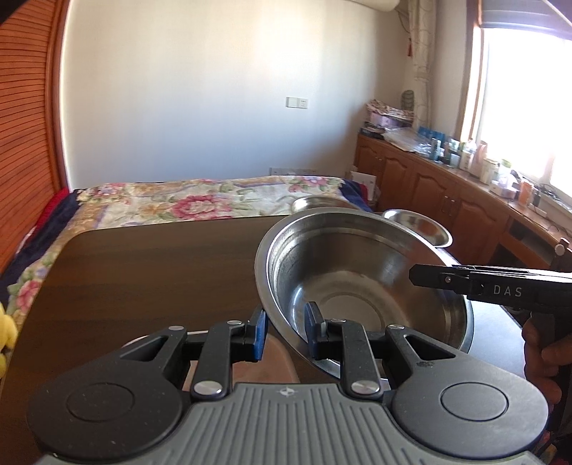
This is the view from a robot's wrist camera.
Q: In terms of depth, which comes first from the camera: the spot at pixel column 200, row 286 or the spot at pixel column 109, row 69?
[a] the spot at pixel column 109, row 69
[b] the spot at pixel column 200, row 286
A: b
Q: The spot at pixel column 440, row 142: less than 3 m from camera?
[a] No
[b] Yes
A: b
Q: I want the one farther from the camera, the spot at pixel column 307, row 79 or the spot at pixel column 466, row 216.
[a] the spot at pixel column 307, row 79
[b] the spot at pixel column 466, row 216
A: a
Q: closer to camera: the spot at pixel column 429, row 364 or the spot at pixel column 250, row 156?
[a] the spot at pixel column 250, row 156
[b] the spot at pixel column 429, row 364
A: b
Q: Can you estimate how far the spot at pixel column 200, row 286 is from the spot at pixel column 429, row 364?
[a] 0.29 m
[b] 0.85 m
[c] 0.50 m
[d] 1.46 m
A: a
Q: Can you estimate how far the spot at pixel column 307, row 79 is from the spot at pixel column 250, row 156?
[a] 0.21 m
[b] 0.11 m
[c] 0.41 m
[d] 0.80 m
A: d
